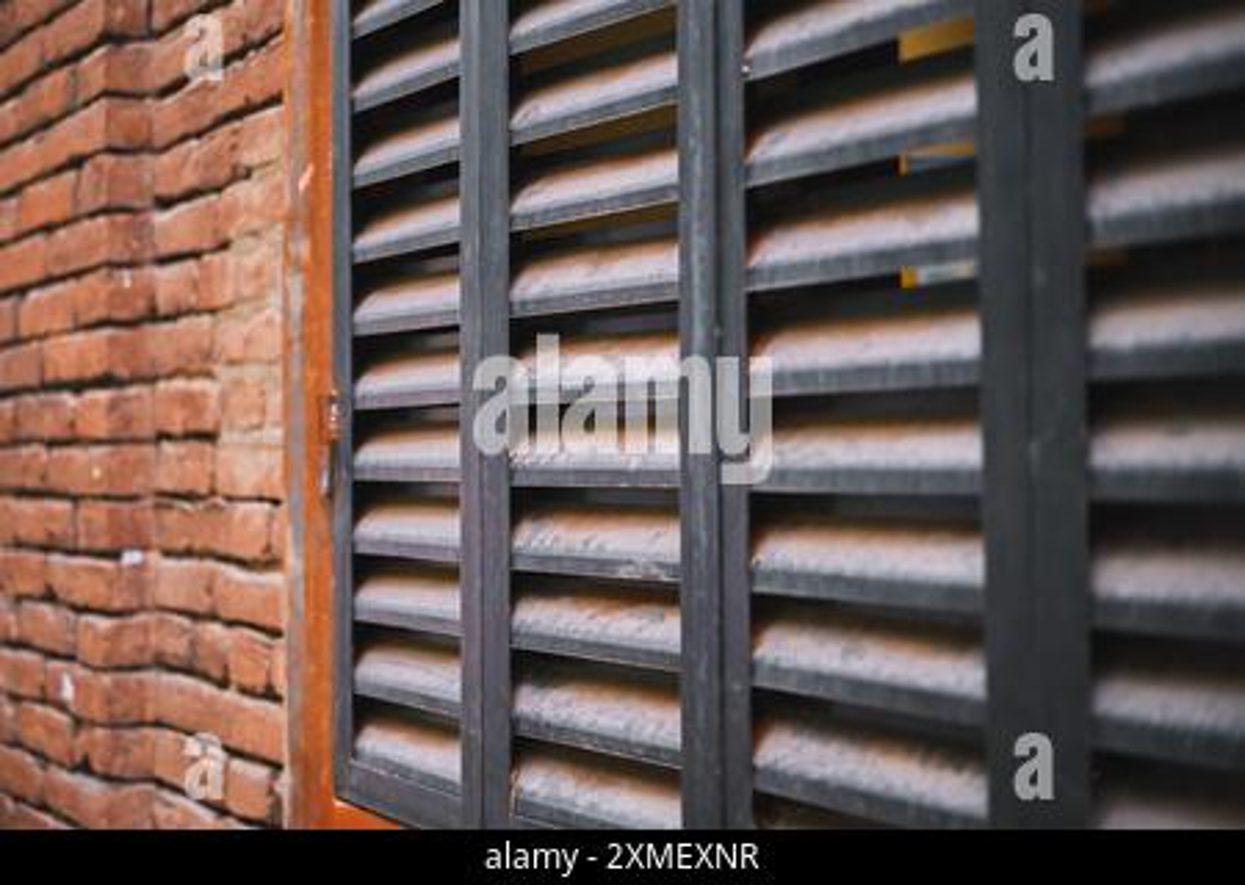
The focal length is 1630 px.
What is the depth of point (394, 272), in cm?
178.9
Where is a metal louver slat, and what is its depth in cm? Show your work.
Position in the image: (596, 98)
Endpoints: (513, 125), (673, 73)
Size in the image = sqrt((673 - 513)^2 + (125 - 73)^2) = 168 px
Real size ≈ 16.1 cm
Distance from the camera = focal length * real size / size in the image = 1630 * 16.1 / 168 = 156.2 cm
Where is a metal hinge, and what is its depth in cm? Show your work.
Position in the image: (330, 443)
Endpoints: (327, 499), (333, 391)
Size in the image = sqrt((333 - 327)^2 + (499 - 391)^2) = 108 px
Real size ≈ 12.0 cm
Distance from the camera = focal length * real size / size in the image = 1630 * 12.0 / 108 = 181.1 cm
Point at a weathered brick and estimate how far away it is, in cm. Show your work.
Position in the image: (98, 584)
Endpoints: (48, 576), (148, 590)
Size in the image = sqrt((148 - 48)^2 + (590 - 576)^2) = 101 px
Real size ≈ 13.0 cm
Distance from the camera = focal length * real size / size in the image = 1630 * 13.0 / 101 = 209.8 cm
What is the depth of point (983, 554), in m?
1.311
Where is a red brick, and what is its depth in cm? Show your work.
Position in the image: (222, 717)
Endpoints: (156, 692), (283, 739)
Size in the image = sqrt((283 - 156)^2 + (739 - 692)^2) = 135 px
Real size ≈ 16.3 cm
Distance from the camera = focal length * real size / size in the image = 1630 * 16.3 / 135 = 196.8 cm
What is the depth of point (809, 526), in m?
1.428
